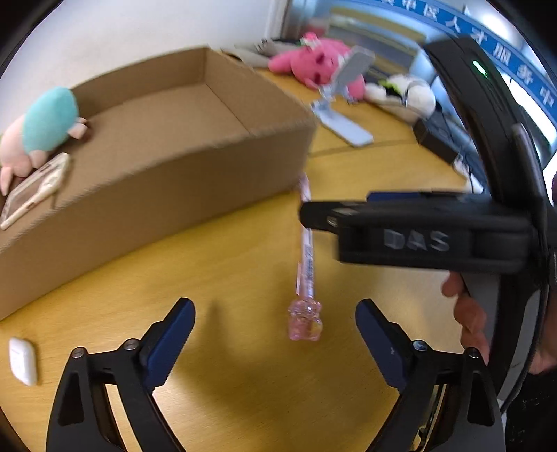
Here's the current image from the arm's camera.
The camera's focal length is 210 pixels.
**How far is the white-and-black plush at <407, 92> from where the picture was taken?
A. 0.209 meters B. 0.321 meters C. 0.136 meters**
B.

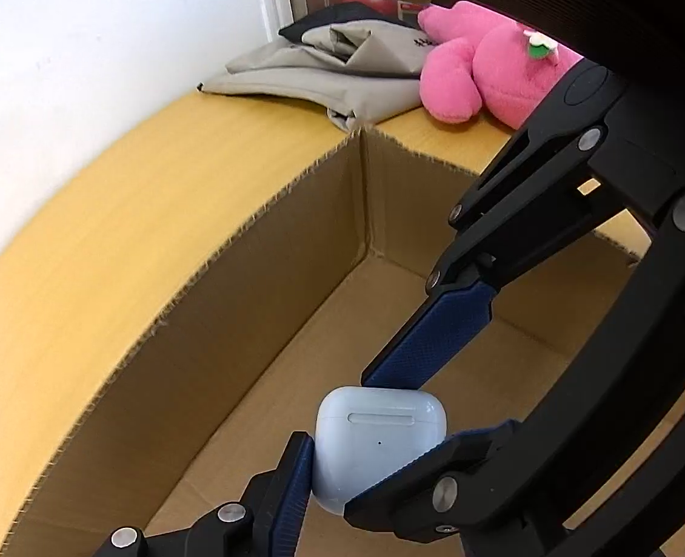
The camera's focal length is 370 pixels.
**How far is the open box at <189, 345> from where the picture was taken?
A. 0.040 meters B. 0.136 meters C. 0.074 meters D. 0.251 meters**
B.

